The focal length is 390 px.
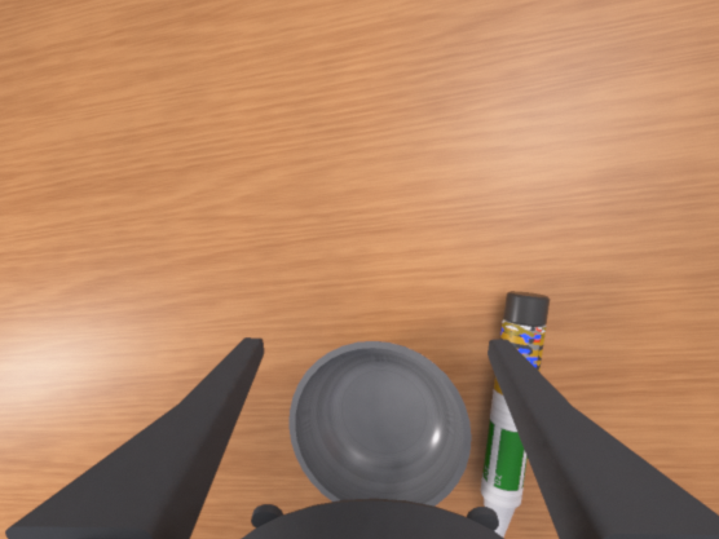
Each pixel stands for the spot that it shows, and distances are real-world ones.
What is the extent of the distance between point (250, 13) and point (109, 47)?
8.1 centimetres

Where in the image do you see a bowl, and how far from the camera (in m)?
(379, 425), 0.191 m

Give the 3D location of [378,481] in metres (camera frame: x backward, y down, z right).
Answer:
(-0.185, 0.102, 0.009)

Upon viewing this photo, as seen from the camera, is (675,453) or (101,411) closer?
(675,453)

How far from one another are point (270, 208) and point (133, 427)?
0.151 m

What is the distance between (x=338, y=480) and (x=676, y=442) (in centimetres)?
15.3

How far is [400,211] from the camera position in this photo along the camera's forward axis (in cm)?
18.6

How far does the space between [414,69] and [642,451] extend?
20.2 centimetres

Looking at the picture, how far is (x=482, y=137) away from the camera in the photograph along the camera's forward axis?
17.6cm

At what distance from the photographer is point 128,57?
212 mm

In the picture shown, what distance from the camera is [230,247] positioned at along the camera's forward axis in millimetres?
206

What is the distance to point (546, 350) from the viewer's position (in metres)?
0.175

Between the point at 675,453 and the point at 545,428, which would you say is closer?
the point at 545,428

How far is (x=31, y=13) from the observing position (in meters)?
0.223

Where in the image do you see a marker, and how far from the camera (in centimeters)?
(502,429), 16.6 centimeters

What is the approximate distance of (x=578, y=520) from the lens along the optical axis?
0.077 meters

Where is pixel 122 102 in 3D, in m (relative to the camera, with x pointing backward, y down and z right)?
(-0.214, -0.089, -0.126)

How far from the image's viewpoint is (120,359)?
8.87 inches

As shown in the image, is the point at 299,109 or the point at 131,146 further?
the point at 131,146
